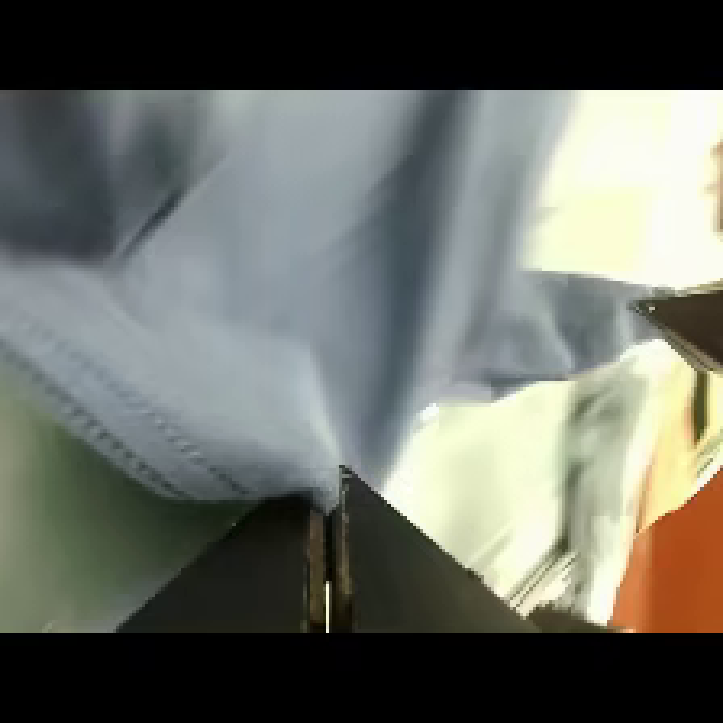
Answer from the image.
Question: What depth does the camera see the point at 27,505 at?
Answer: 0.24 metres

